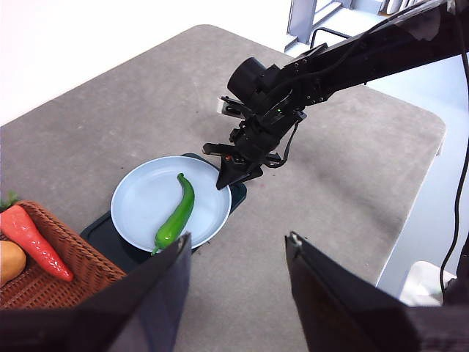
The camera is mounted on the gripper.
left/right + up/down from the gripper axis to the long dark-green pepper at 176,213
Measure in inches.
Move the gripper 4 inches to the left and 7 inches down.
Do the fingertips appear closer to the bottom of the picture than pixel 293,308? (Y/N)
N.
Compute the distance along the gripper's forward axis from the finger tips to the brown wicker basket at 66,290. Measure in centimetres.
Something like 28 centimetres.
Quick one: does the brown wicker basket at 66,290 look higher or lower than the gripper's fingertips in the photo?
The brown wicker basket at 66,290 is lower in the photo.
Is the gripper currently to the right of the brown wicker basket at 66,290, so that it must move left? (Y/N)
Y
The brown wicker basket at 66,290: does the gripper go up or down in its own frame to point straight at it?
To aim directly at the brown wicker basket at 66,290, the end effector must shift, in its own frame, down.
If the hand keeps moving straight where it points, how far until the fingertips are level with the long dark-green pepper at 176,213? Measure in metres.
I'd say 0.39 metres.
